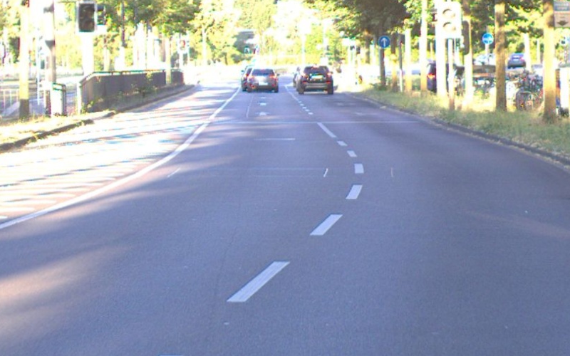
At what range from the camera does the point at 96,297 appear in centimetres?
1525

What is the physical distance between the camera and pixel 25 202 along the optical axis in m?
25.4

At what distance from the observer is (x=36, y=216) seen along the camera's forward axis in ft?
74.4

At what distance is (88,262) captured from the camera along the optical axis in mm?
17628

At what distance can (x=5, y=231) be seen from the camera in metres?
20.7

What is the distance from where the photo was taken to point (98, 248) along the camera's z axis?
62.4 ft

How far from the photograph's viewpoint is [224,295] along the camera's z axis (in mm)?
15417
